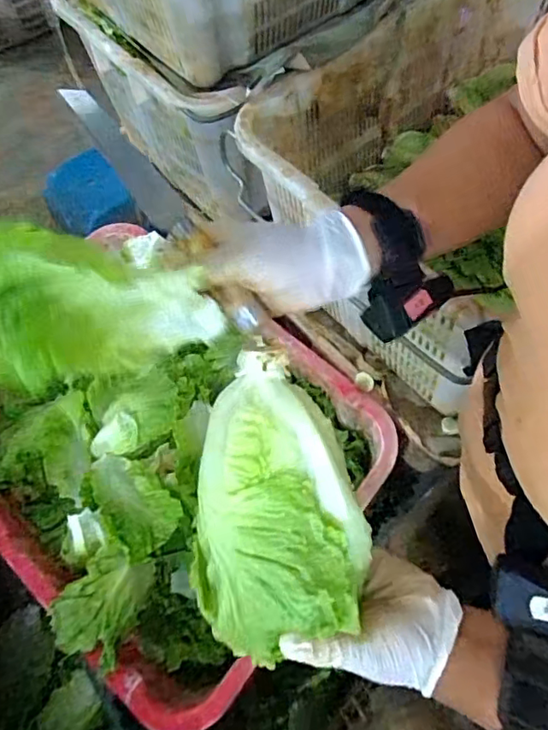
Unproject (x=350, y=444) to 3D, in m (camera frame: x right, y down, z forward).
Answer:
(0.124, 0.116, 0.896)

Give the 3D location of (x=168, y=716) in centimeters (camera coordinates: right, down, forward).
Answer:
(-11.9, 39.4, 72.7)

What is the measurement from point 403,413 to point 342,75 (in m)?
0.515

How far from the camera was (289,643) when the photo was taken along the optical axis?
343 millimetres

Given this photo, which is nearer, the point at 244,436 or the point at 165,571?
the point at 244,436

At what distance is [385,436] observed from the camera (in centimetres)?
80.9

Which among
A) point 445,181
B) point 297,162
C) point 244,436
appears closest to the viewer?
point 244,436

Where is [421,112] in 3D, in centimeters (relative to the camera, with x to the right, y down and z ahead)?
(28.2, -48.1, 94.1)

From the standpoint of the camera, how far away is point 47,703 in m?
1.157

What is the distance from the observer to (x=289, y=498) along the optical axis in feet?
1.080

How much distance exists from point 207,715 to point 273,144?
2.350 feet

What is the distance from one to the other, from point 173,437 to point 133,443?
59 millimetres

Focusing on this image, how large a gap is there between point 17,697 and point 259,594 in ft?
3.408

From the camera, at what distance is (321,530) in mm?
336

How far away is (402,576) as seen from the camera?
15.79 inches

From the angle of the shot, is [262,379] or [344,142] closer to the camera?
[262,379]

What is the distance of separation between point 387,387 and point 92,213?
2.914 feet

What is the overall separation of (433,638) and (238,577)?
0.438 feet

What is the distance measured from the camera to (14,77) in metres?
1.903

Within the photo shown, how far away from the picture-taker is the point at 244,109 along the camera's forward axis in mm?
653

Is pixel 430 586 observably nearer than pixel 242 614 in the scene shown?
No

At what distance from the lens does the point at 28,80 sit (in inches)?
74.71

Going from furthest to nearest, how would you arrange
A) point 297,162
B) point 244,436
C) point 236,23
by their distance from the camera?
point 297,162, point 236,23, point 244,436
